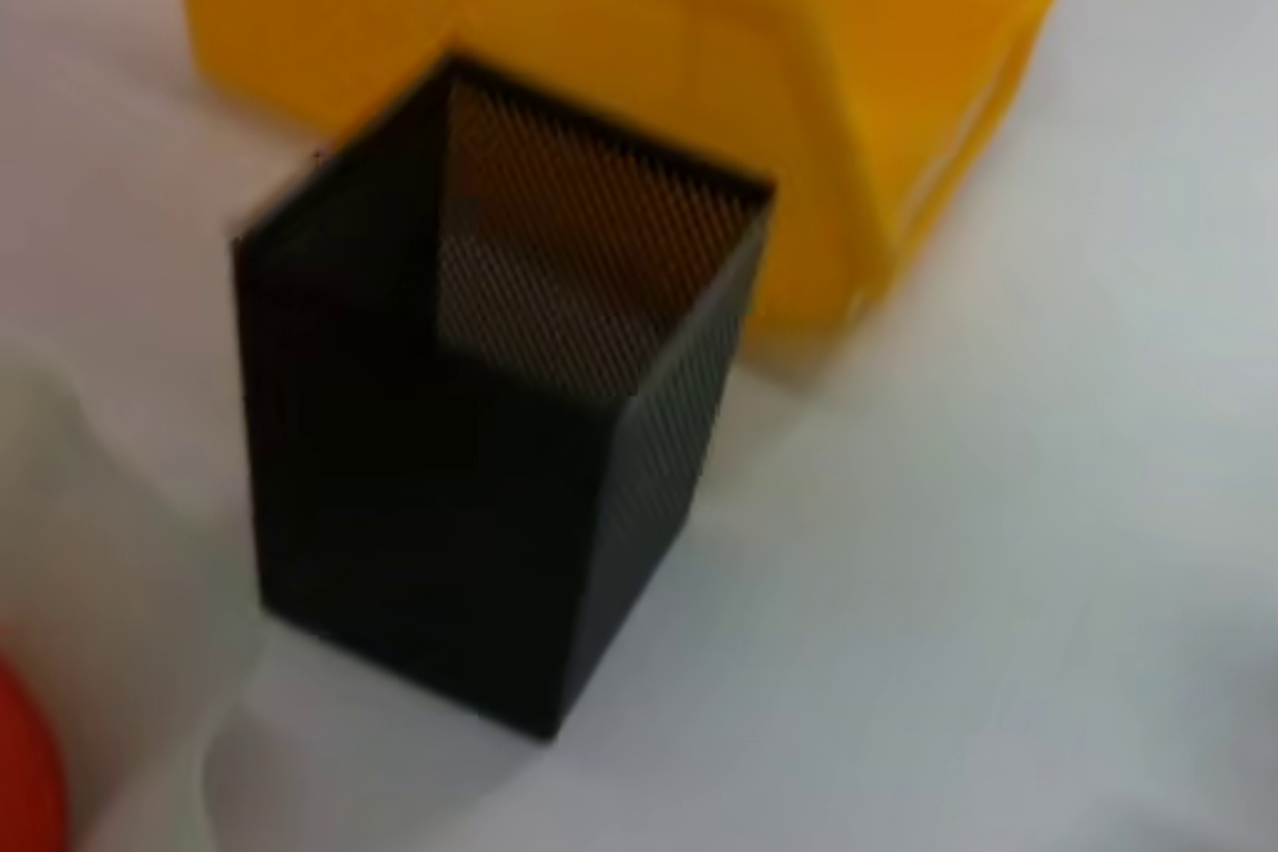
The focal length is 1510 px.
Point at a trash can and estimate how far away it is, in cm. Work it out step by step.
Position in the image: (494, 300)
Edge pixels: (349, 646), (576, 107)
Span in the image = sqrt((576 - 349)^2 + (646 - 107)^2) = 585 px
Actual span ≈ 12.2 cm
Distance from the camera = focal length * actual span / span in the image = 1510 * 12.2 / 585 = 31.5 cm
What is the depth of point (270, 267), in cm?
25.4
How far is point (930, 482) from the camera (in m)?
0.389
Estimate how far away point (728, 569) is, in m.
0.359
